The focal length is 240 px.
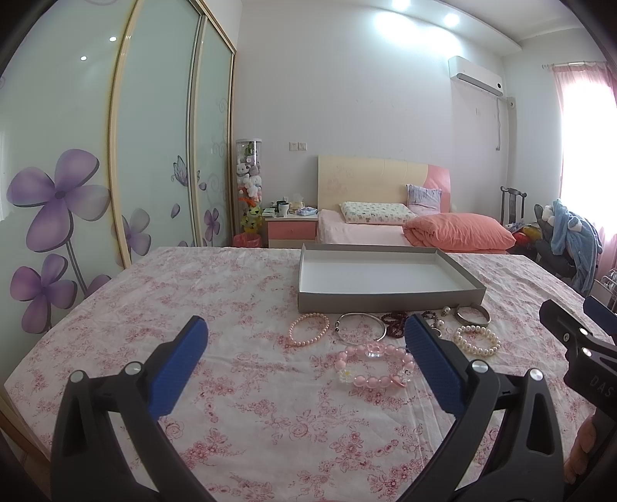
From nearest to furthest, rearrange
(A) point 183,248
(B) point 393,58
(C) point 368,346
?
1. (C) point 368,346
2. (A) point 183,248
3. (B) point 393,58

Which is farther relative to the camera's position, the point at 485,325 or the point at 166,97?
the point at 166,97

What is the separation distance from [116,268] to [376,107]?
8.290ft

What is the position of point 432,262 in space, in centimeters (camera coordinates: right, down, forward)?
(29.5, 2.5, 50.6)

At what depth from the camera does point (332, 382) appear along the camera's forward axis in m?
0.220

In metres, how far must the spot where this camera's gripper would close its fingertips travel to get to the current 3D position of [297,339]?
0.171

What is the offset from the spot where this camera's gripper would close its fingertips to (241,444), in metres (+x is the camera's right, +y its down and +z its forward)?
(-0.056, 0.128, 0.015)

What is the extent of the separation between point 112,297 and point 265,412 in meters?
0.367

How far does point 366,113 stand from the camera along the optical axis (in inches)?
81.77

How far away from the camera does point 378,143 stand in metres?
2.186

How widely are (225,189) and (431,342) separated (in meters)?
2.316

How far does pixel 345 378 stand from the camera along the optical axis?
0.730ft

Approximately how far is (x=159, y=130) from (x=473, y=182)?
124.26 inches

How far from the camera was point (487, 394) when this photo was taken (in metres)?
0.046

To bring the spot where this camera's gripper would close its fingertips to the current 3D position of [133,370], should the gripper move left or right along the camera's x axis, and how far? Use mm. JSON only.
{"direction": "left", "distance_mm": 59}

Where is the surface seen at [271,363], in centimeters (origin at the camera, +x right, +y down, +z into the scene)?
(-4.0, 12.4, 24.3)

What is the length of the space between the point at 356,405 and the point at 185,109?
67.94 inches

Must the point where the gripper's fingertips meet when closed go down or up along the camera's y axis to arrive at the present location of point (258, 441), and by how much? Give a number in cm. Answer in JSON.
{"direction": "down", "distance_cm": 12.6}

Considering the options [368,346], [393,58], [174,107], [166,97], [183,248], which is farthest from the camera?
[393,58]

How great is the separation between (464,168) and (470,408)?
3.050 metres

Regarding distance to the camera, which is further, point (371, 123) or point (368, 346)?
point (371, 123)

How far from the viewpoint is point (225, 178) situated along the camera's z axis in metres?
2.140

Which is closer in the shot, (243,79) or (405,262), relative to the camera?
(405,262)

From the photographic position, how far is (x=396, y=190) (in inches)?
89.42

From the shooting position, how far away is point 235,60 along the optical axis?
1.815 meters

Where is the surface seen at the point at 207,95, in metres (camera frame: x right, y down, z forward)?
(-0.794, -1.233, 1.450)

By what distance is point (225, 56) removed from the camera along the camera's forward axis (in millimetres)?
1605
